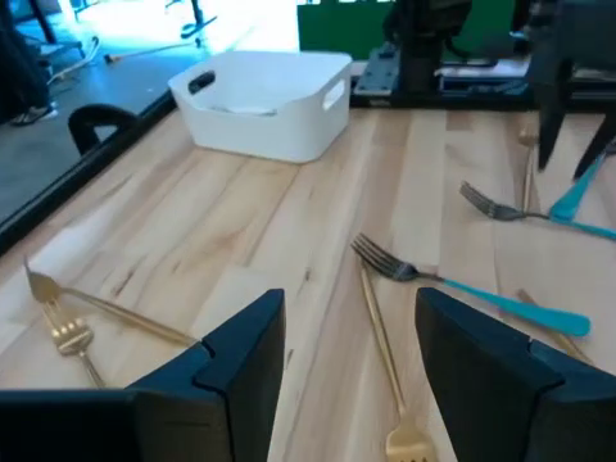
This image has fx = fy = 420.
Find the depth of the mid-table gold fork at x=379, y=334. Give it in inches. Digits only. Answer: 11.5
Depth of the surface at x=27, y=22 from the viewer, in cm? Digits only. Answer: 374.4
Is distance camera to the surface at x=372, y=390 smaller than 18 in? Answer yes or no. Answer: yes
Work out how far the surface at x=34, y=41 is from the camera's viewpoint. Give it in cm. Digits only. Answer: 371.2
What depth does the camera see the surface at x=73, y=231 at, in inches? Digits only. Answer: 16.7
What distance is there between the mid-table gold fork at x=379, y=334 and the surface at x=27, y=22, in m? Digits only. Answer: 4.726
